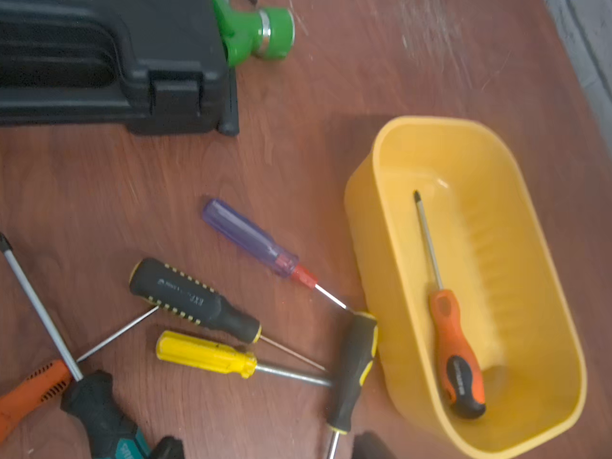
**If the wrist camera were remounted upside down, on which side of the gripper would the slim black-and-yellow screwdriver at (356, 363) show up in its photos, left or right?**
Left.

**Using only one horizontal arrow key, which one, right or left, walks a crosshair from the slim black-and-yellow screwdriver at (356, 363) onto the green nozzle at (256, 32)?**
Left.

